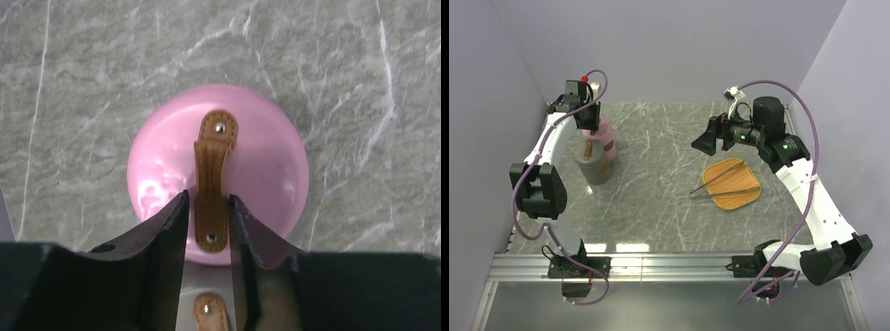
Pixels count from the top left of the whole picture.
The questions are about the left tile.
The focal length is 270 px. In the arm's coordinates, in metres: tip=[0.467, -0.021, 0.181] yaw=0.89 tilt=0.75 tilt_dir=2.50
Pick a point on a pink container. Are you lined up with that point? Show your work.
Pink container: at (269, 172)
Spot straight below the gripper: (208, 199)
Error right in the image ≈ 0.033 m
Error up in the image ≈ 0.015 m
Image right, in the arm's axes = (cos(yaw), sin(yaw)) = (cos(0.89), sin(0.89)) = (0.629, 0.777)
Image up, in the arm's axes = (-sin(yaw), cos(yaw)) = (-0.777, 0.629)
Move = error right × image right + error up × image up = 0.033 × (0.629, 0.777) + 0.015 × (-0.777, 0.629) = (0.009, 0.035) m
Target = tip + move = (0.467, -0.021) + (0.009, 0.035) = (0.476, 0.014) m
Length of the move = √(0.009² + 0.035²) = 0.036 m
Lined up (within 0.02 m)? 0.036 ≥ 0.02, so no
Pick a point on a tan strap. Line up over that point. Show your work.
Tan strap: at (214, 159)
Spot straight below the gripper: (208, 199)
Error right in the image ≈ 0.004 m
Error up in the image ≈ 0.024 m
Image right, in the arm's axes = (cos(yaw), sin(yaw)) = (cos(0.89), sin(0.89)) = (0.629, 0.777)
Image up, in the arm's axes = (-sin(yaw), cos(yaw)) = (-0.777, 0.629)
Move = error right × image right + error up × image up = 0.004 × (0.629, 0.777) + 0.024 × (-0.777, 0.629) = (-0.016, 0.018) m
Target = tip + move = (0.467, -0.021) + (-0.016, 0.018) = (0.451, -0.003) m
Length of the move = √((-0.016)² + 0.018²) = 0.024 m
Lined up before the move (within 0.02 m)? 0.024 ≥ 0.02, so no
